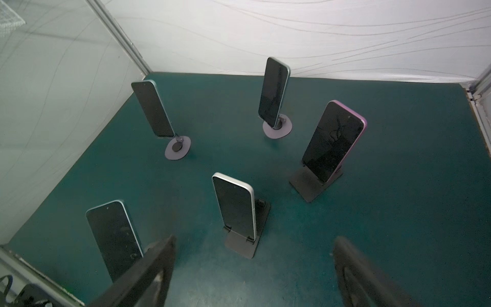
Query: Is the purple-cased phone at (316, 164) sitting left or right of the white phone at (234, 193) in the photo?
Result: Right
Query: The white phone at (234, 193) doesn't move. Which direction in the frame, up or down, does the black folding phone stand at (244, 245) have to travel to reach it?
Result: Up
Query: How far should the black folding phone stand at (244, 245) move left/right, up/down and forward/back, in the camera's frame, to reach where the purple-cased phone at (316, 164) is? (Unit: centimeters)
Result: Right by 14.8 cm, up by 15.9 cm and back by 0.5 cm
